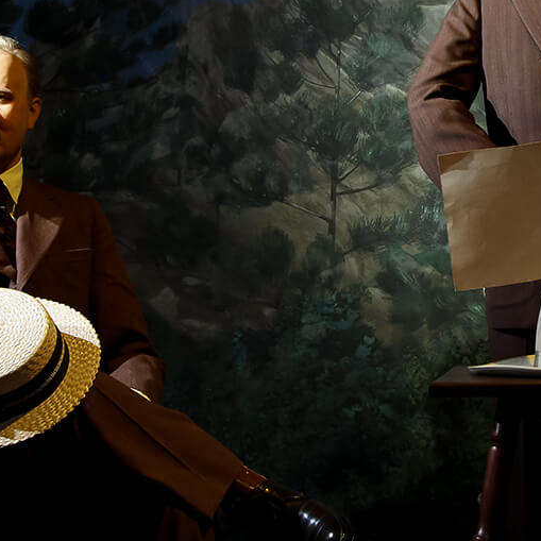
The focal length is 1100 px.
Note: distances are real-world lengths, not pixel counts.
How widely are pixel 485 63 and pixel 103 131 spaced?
1757mm

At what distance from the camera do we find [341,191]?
12.4 feet

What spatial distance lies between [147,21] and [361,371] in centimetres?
144

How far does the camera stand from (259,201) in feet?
12.6

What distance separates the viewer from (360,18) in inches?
149

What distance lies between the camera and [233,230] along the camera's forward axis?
151 inches

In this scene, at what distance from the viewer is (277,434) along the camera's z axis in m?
3.81

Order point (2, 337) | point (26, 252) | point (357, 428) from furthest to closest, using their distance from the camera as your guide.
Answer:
point (357, 428) → point (26, 252) → point (2, 337)

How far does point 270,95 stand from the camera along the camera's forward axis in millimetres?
3831

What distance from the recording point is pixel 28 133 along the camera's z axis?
13.1 feet

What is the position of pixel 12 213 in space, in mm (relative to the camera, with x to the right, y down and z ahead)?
(-618, -138, 2658)

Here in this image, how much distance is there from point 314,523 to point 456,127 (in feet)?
3.01

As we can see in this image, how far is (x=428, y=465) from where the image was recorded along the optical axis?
3.71 metres

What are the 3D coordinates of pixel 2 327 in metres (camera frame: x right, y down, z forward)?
(-0.53, 0.11, 2.21)

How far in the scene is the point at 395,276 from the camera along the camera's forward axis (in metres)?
3.77

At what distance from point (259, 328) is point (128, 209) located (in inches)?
24.9

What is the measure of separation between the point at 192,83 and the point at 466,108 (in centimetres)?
153

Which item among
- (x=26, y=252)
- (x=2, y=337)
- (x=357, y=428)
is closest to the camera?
(x=2, y=337)

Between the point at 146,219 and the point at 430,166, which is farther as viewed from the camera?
the point at 146,219

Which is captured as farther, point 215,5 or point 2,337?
point 215,5

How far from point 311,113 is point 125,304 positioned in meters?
1.35

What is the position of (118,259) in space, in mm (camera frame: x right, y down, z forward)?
(-382, -28, 2794)

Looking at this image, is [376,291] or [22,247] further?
[376,291]
